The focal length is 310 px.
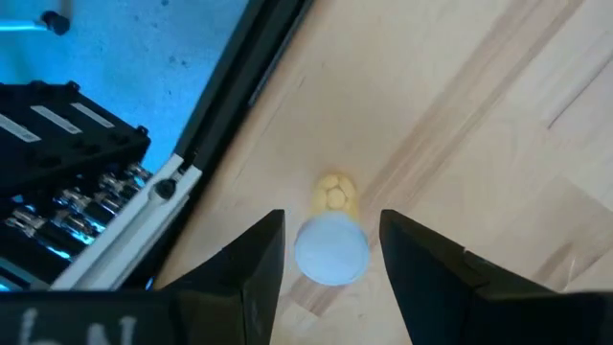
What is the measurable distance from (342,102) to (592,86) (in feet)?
0.362

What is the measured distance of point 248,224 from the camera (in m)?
0.179

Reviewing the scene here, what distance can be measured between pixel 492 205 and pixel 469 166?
2.4cm

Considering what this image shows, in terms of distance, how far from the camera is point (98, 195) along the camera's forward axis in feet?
0.897

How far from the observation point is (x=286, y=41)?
5.91 inches

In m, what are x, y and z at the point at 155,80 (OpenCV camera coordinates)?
(-0.499, -0.304, 1.025)

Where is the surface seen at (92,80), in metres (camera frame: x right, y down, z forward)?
(-0.738, -0.317, 1.060)

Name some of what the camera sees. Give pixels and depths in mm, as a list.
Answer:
- yellow bottle (331, 245): 111 mm

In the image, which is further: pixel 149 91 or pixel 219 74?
pixel 149 91

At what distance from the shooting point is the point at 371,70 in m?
0.147

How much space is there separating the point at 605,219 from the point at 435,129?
9.5 cm

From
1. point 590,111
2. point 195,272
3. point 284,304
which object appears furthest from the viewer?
point 284,304

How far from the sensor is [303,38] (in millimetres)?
148

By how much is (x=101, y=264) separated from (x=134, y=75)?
3.514 feet

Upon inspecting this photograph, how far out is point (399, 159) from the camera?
0.157 metres

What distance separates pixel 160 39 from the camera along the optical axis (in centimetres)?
98.2

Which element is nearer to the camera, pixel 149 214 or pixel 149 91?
pixel 149 214

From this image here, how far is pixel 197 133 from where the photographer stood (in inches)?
6.37
